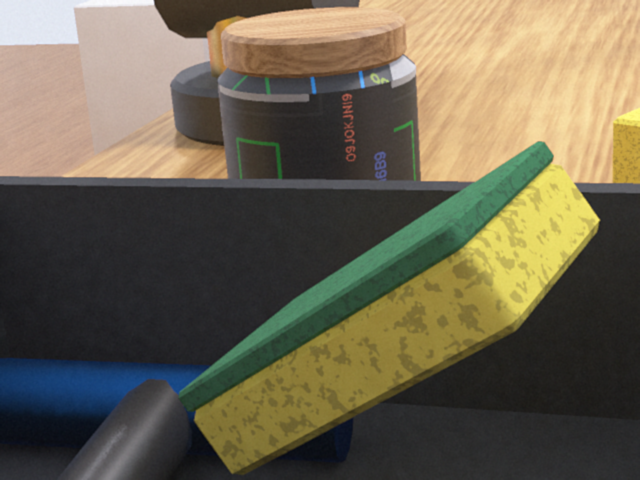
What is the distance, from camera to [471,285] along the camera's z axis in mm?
235

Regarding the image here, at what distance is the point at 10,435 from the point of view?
353 mm

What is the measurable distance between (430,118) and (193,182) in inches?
15.05

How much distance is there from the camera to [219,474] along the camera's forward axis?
0.34 metres

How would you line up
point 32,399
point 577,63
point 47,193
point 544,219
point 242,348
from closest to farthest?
point 544,219, point 242,348, point 32,399, point 47,193, point 577,63

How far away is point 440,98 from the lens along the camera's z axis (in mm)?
780

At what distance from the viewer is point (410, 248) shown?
0.24 metres

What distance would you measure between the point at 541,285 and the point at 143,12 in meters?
2.51

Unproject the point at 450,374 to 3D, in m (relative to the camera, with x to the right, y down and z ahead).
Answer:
(0.041, 0.042, 0.362)

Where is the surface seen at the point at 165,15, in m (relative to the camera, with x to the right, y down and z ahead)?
(-0.095, -0.138, 0.712)

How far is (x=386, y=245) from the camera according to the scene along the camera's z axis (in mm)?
291

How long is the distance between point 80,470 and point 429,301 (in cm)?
11.1

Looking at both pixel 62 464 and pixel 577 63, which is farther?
pixel 577 63

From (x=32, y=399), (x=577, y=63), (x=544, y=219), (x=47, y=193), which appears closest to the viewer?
(x=544, y=219)

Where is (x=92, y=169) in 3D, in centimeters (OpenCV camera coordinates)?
(-13.3, -4.1, 67.6)

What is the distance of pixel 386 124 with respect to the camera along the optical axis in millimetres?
442

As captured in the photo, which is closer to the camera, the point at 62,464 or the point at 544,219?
the point at 544,219

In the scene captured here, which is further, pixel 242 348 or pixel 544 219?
pixel 242 348

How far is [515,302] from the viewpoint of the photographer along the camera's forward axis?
0.777 ft

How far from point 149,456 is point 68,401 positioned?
4.6 centimetres

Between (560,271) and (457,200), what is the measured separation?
0.102 ft

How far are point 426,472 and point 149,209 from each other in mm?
121

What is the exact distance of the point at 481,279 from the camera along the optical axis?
9.22 inches
